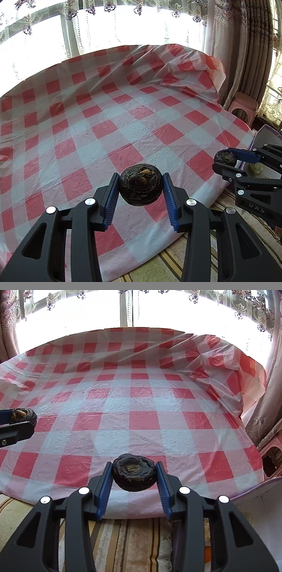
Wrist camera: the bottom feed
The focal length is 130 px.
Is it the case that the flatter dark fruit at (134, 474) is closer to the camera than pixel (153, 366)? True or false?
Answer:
True.
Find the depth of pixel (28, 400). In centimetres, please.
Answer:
33.4 centimetres.
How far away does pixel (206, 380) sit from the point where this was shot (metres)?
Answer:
0.356 metres.
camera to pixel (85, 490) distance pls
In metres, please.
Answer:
0.075 metres.
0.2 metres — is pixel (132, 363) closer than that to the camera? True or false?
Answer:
False.
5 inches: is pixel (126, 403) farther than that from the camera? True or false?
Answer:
True.
